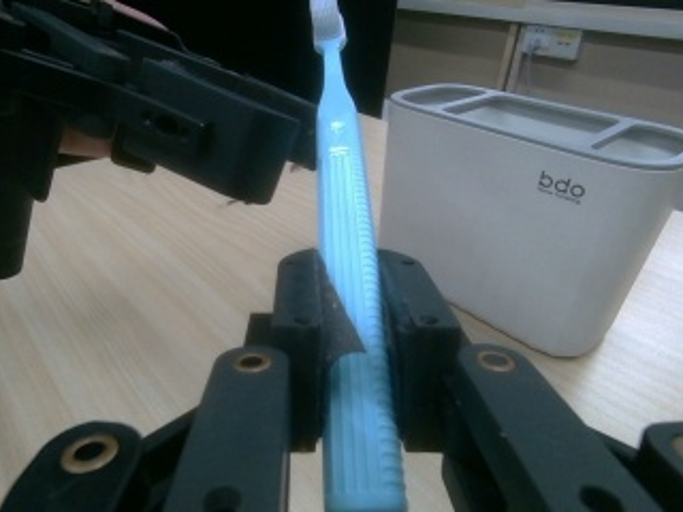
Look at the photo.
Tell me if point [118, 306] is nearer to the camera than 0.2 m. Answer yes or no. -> no
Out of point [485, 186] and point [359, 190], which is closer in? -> point [359, 190]
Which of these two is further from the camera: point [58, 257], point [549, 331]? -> point [58, 257]
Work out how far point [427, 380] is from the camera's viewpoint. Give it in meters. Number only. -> 0.075
